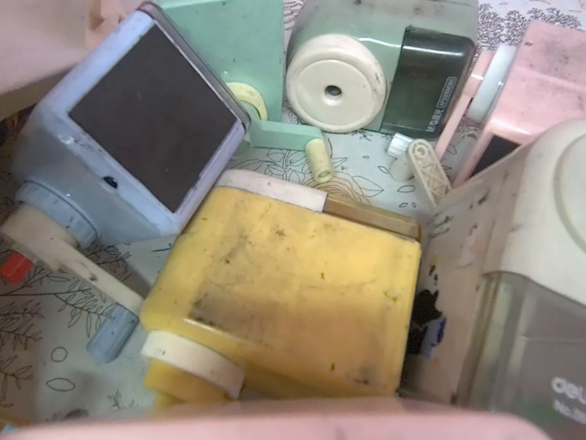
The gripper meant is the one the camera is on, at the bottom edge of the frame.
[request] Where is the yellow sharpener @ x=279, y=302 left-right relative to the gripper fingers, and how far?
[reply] 0.4 cm to the right
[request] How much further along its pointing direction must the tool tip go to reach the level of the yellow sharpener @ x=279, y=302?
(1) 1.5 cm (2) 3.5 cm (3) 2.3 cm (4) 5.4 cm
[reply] 2
